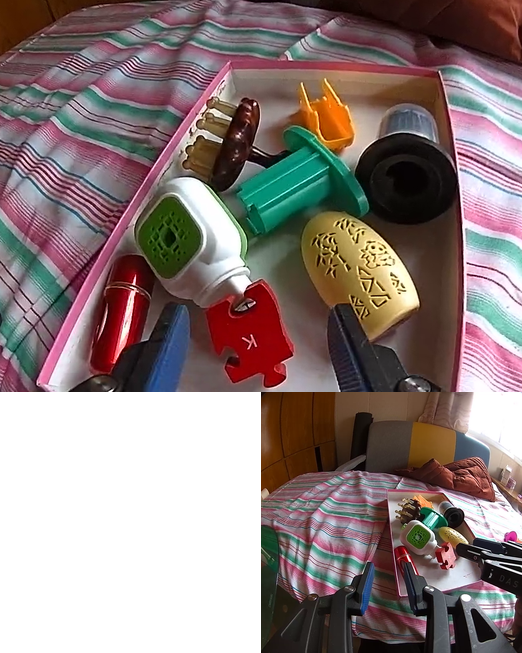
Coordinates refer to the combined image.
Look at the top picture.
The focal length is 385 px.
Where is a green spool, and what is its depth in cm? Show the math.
Location: (297, 186)
Opposite edges: (237, 188), (348, 167)
Apparent span = √((348 − 237)² + (188 − 167)²) = 113 px
Real span ≈ 6.2 cm
Depth = focal length × real span / apparent span = 385 × 6.2 / 113 = 21.1 cm
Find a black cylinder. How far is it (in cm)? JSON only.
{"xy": [406, 168], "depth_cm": 19.6}
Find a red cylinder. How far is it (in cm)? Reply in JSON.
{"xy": [122, 317], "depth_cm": 18.4}
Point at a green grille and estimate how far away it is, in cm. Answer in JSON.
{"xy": [191, 243], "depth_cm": 18.0}
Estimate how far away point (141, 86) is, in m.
0.400
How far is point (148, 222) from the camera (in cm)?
19.5
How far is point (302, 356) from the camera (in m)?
0.177
